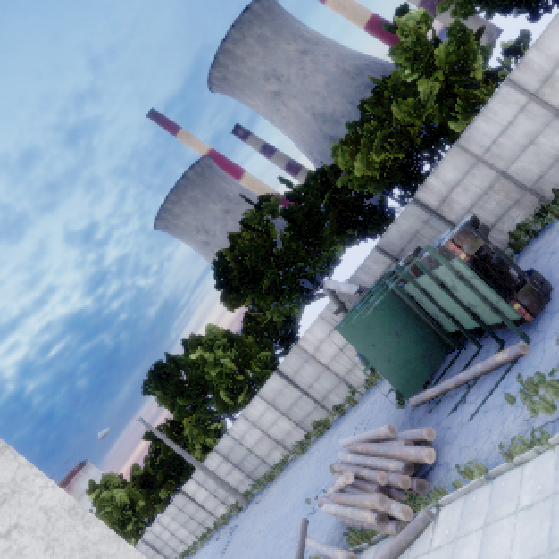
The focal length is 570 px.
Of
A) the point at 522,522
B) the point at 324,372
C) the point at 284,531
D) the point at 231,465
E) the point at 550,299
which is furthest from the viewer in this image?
the point at 231,465

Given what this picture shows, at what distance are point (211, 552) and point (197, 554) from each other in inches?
274

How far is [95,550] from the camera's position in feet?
9.51

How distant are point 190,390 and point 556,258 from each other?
31176 millimetres

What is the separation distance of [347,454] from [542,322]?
8.54 metres

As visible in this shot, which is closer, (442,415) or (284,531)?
(442,415)

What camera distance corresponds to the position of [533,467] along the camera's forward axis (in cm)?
1161

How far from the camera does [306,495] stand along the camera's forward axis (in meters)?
27.1

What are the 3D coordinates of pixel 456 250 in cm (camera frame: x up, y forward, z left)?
(87, 1472, -455)

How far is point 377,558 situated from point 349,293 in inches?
429

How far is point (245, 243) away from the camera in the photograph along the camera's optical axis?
29709mm

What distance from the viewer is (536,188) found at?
1842 cm

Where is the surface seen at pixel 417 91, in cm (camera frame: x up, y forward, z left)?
(730, 2089, -533)

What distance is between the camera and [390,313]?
780 inches

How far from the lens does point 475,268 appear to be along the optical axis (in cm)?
1466

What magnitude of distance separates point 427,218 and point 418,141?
9.70ft

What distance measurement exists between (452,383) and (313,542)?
7.78 m

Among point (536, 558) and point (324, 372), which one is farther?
point (324, 372)

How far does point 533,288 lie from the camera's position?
14.7m

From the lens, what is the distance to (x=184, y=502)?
48670 mm

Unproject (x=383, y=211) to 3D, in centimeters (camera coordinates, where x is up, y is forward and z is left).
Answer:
(381, 2978, -548)

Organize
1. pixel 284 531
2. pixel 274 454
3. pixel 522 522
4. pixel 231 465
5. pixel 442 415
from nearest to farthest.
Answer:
pixel 522 522, pixel 442 415, pixel 284 531, pixel 274 454, pixel 231 465

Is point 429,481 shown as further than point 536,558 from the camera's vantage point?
Yes
